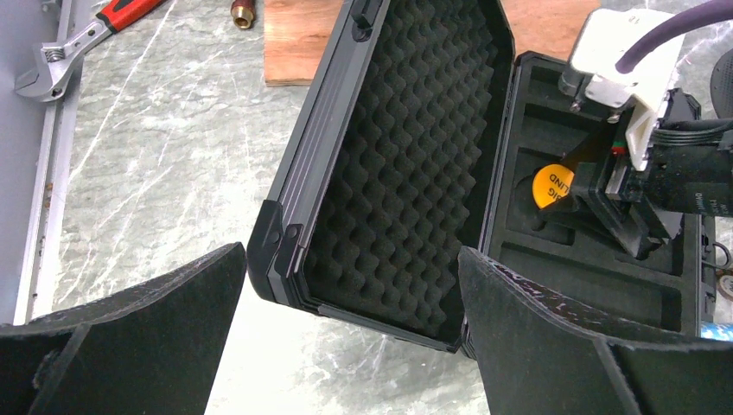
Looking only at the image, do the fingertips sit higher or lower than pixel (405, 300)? Higher.
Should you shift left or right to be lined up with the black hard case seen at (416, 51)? Right.
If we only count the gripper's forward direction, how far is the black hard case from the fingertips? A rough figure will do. 20 cm.
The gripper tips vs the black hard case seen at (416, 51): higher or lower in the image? Lower.
